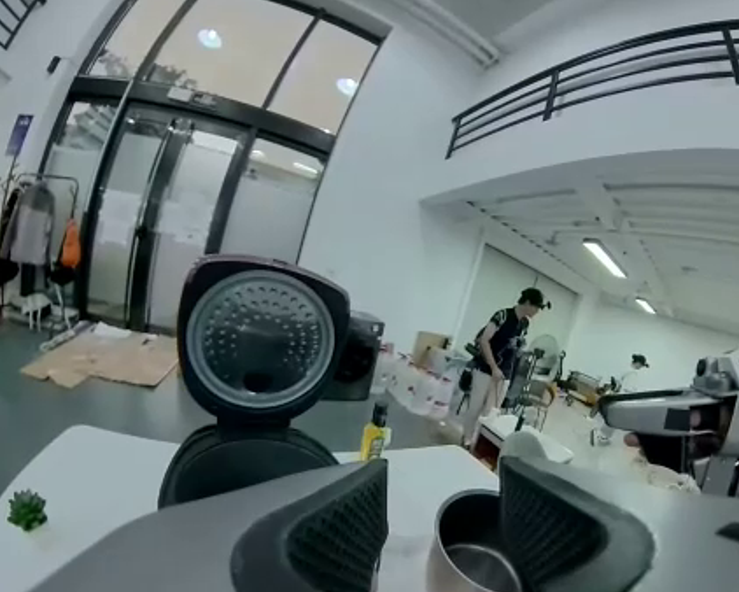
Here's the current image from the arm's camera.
Estimate depth: pixel (673, 298).
A: 9 ft
B: 15 ft
-> A: 9 ft
Checking: how far is pixel (429, 401) from my camera right now?
A: 17 ft
B: 9 ft
-> B: 9 ft
What's the range from the camera to pixel (540, 140)?
A: 5 ft
B: 3 ft
-> A: 5 ft
